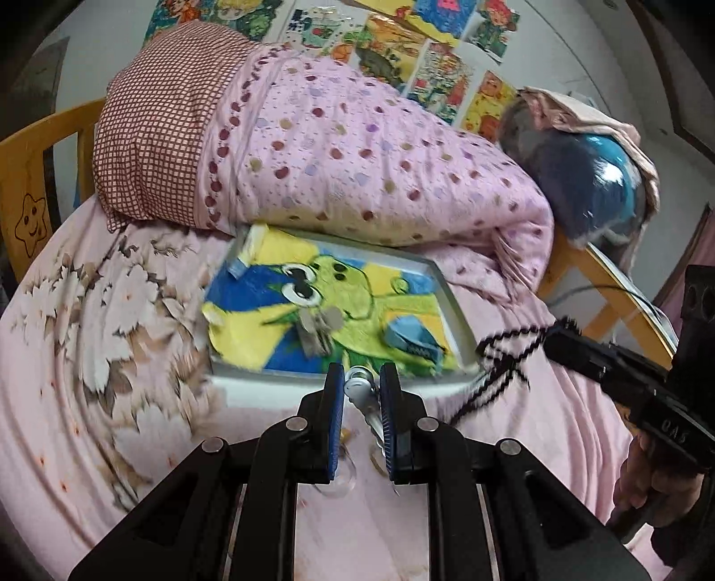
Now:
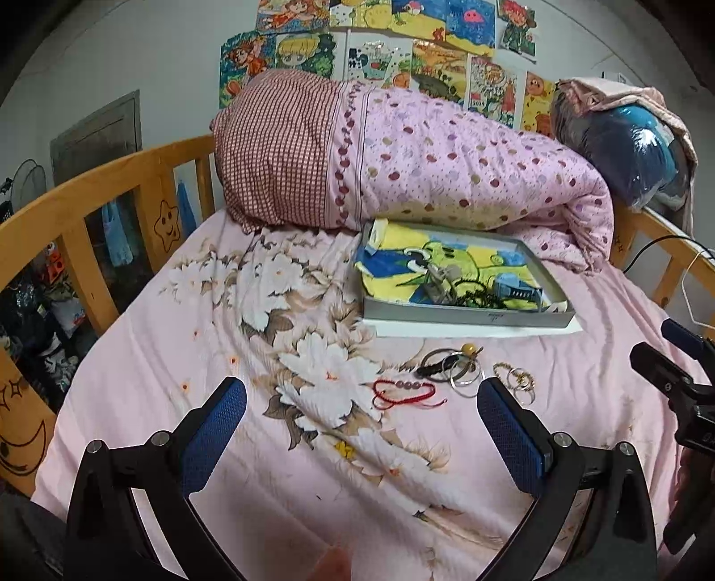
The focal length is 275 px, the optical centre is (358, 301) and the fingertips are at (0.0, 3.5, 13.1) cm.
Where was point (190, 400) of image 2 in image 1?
[48, 479]
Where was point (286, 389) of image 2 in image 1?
[125, 488]
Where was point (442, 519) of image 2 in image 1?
out of view
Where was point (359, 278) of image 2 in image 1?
[206, 328]
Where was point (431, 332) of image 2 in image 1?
[293, 401]
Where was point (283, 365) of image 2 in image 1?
[118, 454]
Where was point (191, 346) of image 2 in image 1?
[39, 409]
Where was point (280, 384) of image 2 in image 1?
[118, 480]
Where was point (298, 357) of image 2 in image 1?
[138, 433]
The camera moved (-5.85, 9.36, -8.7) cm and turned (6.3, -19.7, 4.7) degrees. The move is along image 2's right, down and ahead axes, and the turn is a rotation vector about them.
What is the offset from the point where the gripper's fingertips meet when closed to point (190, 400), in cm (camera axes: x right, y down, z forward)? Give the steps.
Same point in image 1: (48, 479)
Lens distortion: too large to triangulate
Estimated depth ≈ 22.4 cm
Right of the camera ≈ -16.8 cm
Down from the camera ≈ 9.9 cm
From the fingertips = (right, down, depth) - fingertips = (-16.8, 9.9, 22.4) - (0.0, 3.5, 13.1) = (-16.8, 6.4, 9.3) cm
Would the fingertips close on that exact spot? no
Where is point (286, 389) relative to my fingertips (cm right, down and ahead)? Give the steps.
Same point in image 1: (125, 488)
Lens distortion: too large to triangulate
Estimated depth ≈ 23.9 cm
Right of the camera ≈ -6.7 cm
Down from the camera ≈ 8.2 cm
From the fingertips = (right, down, depth) - fingertips = (-6.7, 8.2, 23.9) - (0.0, 3.5, 13.1) = (-6.7, 4.7, 10.8) cm
Would the fingertips close on that exact spot? no
